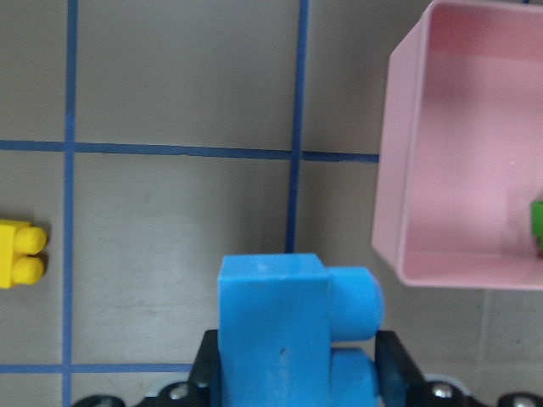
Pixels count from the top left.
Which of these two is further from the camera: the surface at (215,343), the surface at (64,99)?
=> The surface at (64,99).
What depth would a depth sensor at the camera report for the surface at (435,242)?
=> 45.2 cm.
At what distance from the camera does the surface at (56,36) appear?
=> 40.3 cm.
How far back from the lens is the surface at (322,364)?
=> 13.2 cm.
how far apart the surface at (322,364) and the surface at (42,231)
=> 38.0 cm.
